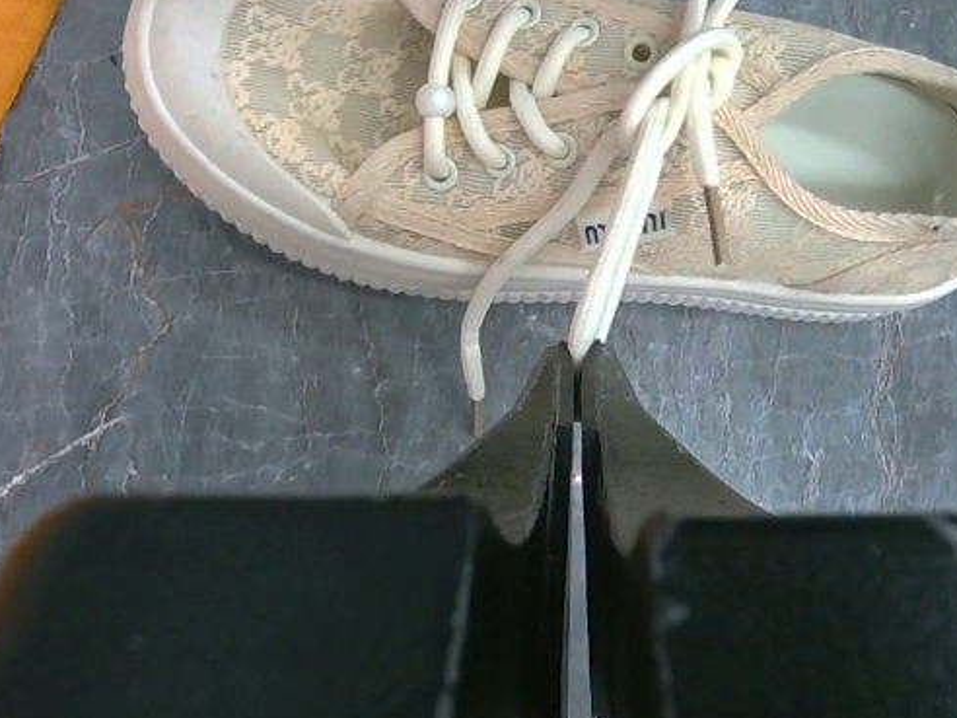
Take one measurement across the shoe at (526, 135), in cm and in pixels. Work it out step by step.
Actual size ≈ 19.4 cm
Opposite edges: (192, 189), (949, 69)
Apparent size = √((949 − 192)² + (189 − 69)²) = 766 px
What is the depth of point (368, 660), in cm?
3.0
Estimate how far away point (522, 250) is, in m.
0.20
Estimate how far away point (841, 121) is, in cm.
21.9
